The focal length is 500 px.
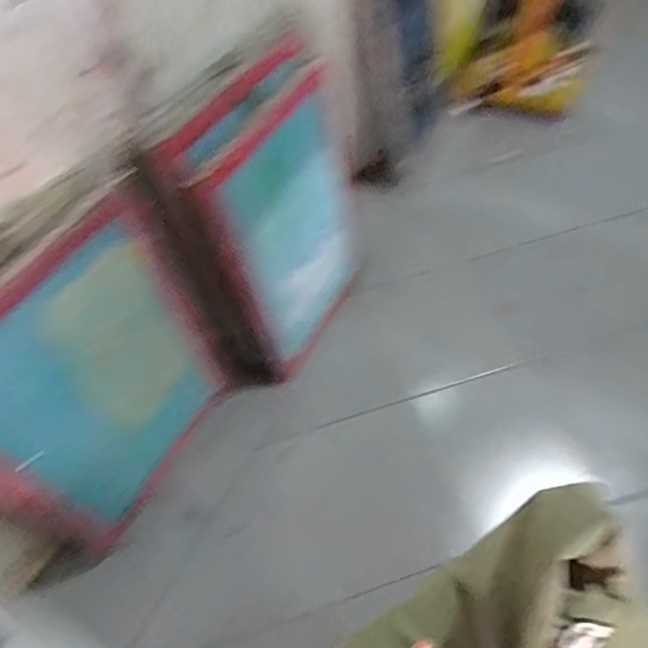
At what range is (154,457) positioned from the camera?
45.86 inches

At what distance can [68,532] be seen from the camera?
3.423 ft

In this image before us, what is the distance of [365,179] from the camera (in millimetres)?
1955

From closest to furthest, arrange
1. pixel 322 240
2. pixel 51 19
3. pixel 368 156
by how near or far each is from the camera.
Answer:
pixel 51 19, pixel 322 240, pixel 368 156

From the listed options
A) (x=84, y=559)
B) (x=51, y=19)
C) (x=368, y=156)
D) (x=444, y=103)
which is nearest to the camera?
(x=51, y=19)

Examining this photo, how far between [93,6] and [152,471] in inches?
37.94

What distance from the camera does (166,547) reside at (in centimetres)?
119.7

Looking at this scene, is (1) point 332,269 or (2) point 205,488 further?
(1) point 332,269

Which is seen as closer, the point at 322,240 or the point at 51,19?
the point at 51,19

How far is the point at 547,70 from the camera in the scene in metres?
2.316

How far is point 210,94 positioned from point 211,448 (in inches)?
32.47

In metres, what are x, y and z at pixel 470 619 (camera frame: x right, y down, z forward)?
(0.083, 0.167, 0.283)

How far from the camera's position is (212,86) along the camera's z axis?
3.346 feet

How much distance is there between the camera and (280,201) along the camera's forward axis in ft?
3.979

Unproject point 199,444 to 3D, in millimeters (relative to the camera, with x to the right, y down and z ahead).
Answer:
(-314, 306, 1266)

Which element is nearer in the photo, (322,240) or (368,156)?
(322,240)

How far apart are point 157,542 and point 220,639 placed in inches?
10.31

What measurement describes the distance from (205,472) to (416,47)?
1.752 m

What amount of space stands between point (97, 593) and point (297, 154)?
1.106m

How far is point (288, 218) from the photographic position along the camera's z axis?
1258 mm

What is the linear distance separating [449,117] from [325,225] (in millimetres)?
1435

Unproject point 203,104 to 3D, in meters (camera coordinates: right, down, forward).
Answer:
(-0.235, -0.427, 0.972)

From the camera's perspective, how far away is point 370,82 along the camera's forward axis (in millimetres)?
1695
